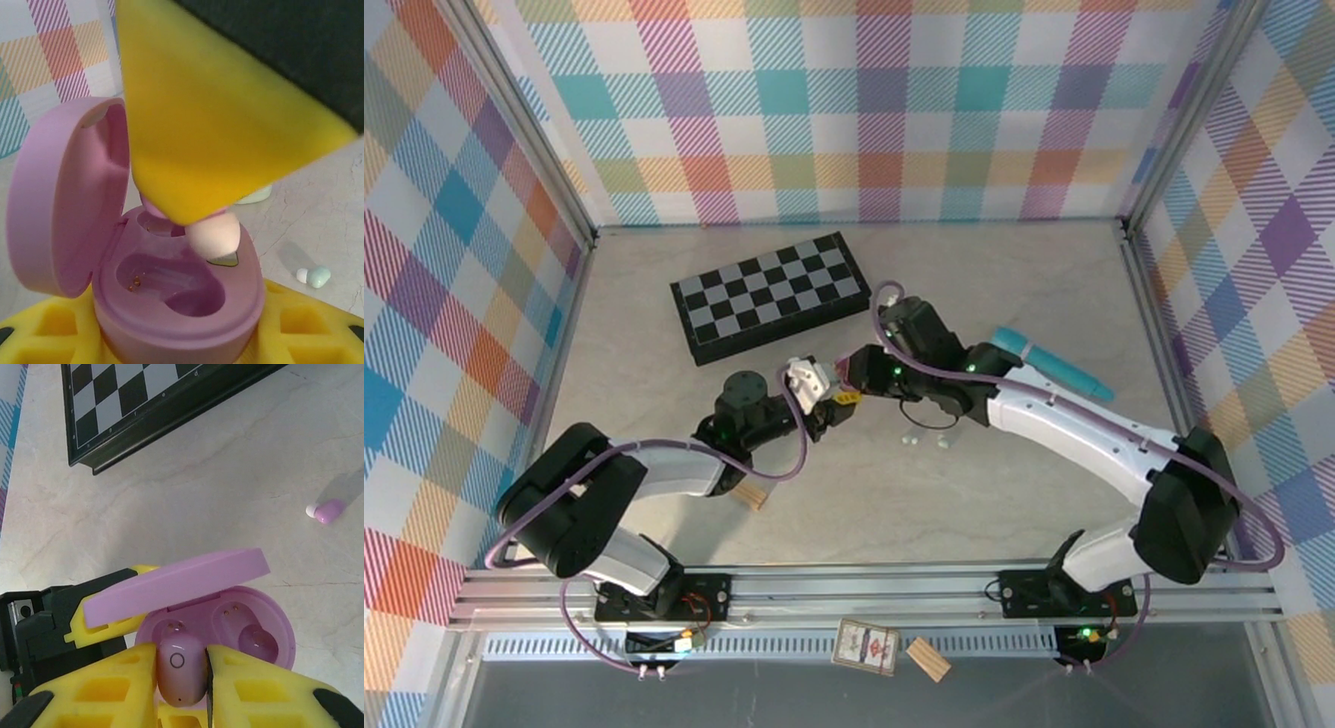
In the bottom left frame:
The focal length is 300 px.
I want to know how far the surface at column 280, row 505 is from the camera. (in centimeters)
approximately 26.8 centimeters
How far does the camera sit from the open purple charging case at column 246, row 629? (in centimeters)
approximately 10.6 centimeters
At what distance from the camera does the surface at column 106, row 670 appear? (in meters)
approximately 0.072 meters
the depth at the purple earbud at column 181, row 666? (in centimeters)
approximately 8.2 centimeters
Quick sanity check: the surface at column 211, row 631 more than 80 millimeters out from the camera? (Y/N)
Y
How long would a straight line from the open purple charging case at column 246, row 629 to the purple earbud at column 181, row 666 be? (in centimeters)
approximately 3.3 centimeters
